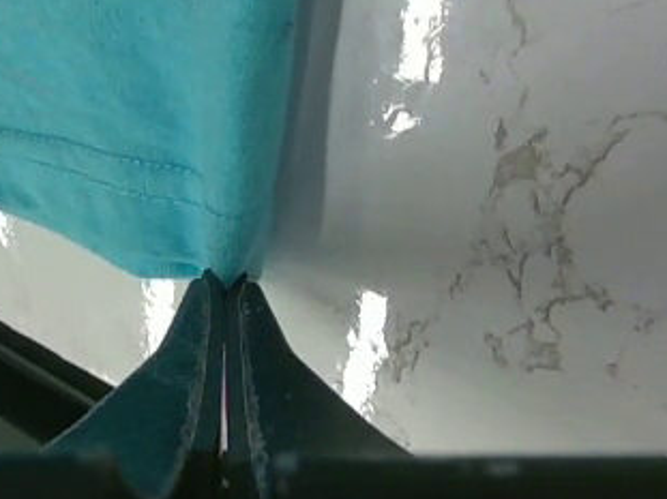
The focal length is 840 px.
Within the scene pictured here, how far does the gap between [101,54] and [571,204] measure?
0.08 meters

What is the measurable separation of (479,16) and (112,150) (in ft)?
0.24

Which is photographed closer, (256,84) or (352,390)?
(256,84)

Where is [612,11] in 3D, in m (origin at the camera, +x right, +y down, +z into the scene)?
(0.035, -0.031, 0.109)

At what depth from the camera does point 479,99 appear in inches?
4.85

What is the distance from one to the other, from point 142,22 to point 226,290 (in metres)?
0.05

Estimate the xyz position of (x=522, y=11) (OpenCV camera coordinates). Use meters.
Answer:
(0.025, -0.032, 0.114)

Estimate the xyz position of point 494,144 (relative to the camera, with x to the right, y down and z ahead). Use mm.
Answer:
(23, -16, 125)

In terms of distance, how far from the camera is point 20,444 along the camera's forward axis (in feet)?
0.77

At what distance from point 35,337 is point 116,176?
0.07 m

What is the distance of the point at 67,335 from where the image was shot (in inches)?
7.97

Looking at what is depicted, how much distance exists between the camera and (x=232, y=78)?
0.13m

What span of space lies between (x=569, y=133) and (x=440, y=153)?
20 millimetres

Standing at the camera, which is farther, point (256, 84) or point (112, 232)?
point (112, 232)

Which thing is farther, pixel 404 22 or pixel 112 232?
pixel 112 232

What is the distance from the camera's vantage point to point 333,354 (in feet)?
0.53

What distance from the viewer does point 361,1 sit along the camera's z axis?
124 millimetres

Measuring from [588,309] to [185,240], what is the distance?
0.230ft

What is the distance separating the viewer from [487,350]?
143 mm

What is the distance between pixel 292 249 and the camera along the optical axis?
0.505 ft

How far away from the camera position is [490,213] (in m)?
0.13
